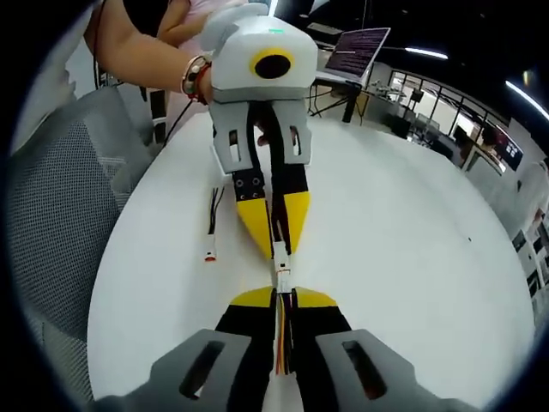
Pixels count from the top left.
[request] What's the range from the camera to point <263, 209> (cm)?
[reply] Maybe 13.0 centimetres.
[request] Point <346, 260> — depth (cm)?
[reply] Close to 16.8 centimetres.
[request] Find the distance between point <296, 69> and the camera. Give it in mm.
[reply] I'd say 97 millimetres.
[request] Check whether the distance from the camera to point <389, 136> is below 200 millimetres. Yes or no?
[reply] No
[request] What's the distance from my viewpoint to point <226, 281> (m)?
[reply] Point <226, 281> sits about 0.138 metres away.
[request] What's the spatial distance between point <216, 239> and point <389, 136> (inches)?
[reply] Approximately 27.2 inches.
